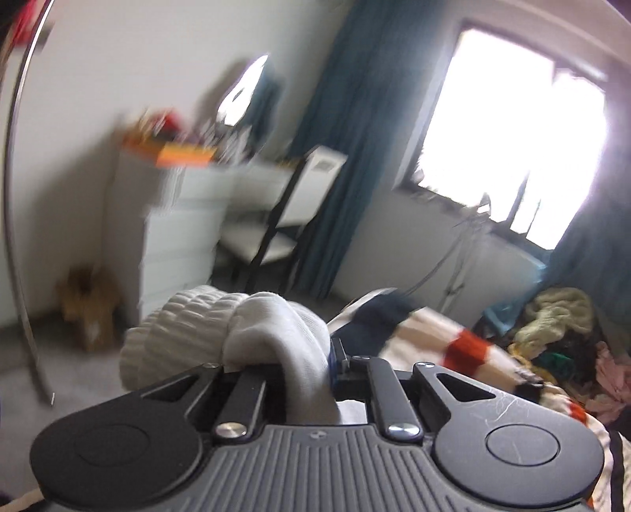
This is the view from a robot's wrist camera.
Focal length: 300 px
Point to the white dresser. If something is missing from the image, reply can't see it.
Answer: (x=177, y=220)
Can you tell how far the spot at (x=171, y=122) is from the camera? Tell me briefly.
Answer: Roughly 103 centimeters.
